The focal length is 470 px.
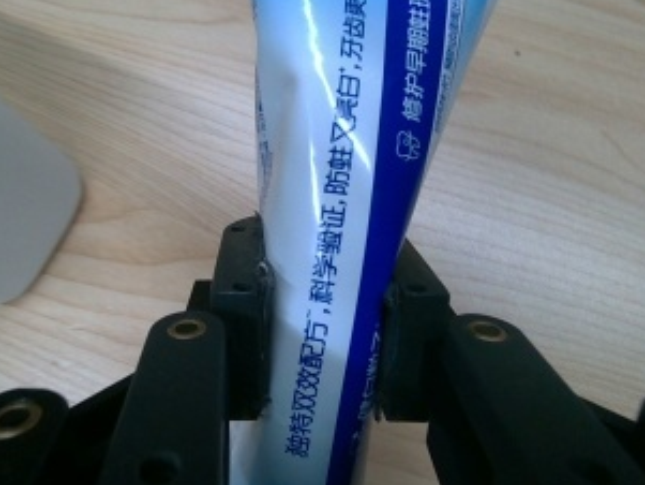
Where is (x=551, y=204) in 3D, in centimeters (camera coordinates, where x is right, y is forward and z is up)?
(8.4, 18.1, 1.4)

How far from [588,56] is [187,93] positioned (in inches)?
6.45

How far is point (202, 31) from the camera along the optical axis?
207 millimetres

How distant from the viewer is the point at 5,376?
0.566 feet

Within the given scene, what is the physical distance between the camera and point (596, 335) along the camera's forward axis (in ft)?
0.556

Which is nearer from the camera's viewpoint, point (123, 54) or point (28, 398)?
point (28, 398)

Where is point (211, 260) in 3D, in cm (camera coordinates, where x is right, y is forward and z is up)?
(-4.4, 18.1, -0.7)

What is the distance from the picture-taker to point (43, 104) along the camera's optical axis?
20.2 cm

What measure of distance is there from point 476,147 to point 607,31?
7.2 centimetres

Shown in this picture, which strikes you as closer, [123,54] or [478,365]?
[478,365]

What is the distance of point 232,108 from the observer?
0.196 m

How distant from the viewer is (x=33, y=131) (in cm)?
16.1

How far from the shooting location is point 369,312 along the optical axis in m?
0.078

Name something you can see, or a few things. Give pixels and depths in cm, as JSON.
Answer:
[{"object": "tube", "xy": [348, 198], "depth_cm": 7.2}]

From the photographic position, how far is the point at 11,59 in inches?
8.22

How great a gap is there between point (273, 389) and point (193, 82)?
0.161 meters

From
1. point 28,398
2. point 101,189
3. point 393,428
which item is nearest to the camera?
point 28,398

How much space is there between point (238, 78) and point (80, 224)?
93 millimetres
